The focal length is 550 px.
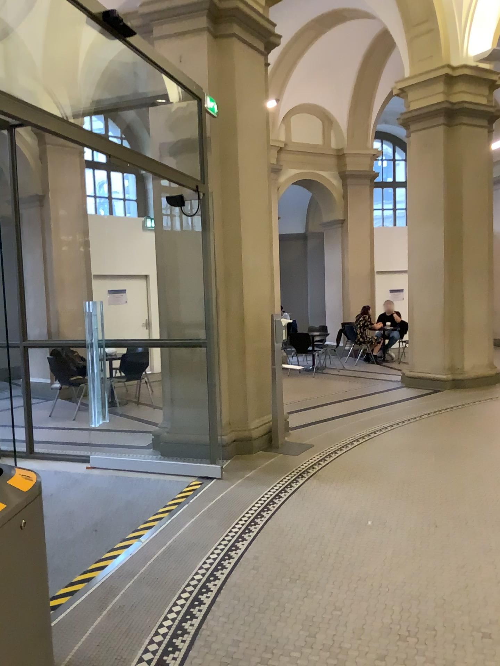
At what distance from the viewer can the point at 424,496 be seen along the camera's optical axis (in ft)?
13.3

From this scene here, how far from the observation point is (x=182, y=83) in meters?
4.47

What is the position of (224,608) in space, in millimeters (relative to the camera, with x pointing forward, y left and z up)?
(2732, 134, -1372)

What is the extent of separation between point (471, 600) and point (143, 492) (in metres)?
2.54

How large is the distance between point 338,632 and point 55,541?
1.93m

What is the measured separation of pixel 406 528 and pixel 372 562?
52 cm

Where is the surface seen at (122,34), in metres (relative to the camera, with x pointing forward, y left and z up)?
(3.48, 0.81, 1.87)

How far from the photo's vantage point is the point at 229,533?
3562mm

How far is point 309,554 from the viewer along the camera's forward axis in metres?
3.25

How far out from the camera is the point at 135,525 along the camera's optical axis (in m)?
3.75

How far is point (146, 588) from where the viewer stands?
2943 mm

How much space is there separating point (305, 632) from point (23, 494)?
156cm

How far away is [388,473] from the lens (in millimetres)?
4574

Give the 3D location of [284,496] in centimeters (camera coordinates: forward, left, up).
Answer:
(416, -25, -125)

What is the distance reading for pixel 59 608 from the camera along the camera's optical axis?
109 inches

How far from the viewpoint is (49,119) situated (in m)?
2.81
